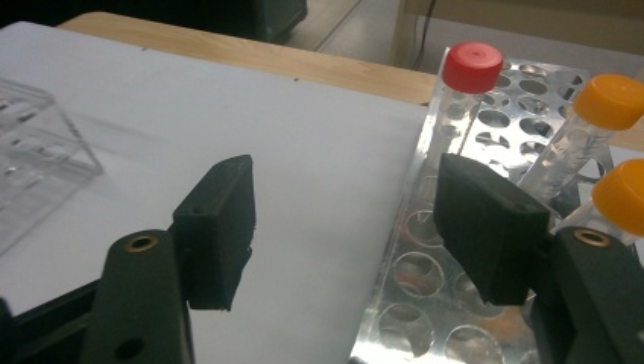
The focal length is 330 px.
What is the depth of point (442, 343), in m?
0.114
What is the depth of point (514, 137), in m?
0.187
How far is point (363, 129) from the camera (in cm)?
30.3
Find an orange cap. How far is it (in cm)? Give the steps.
Position in the image: (609, 102)
Edges: (608, 75), (608, 128)
Apparent span = 128 − 75 = 53 px
True span ≈ 2.0 cm
Distance = focal length × true span / apparent span = 330 × 2.0 / 53 = 12.5 cm
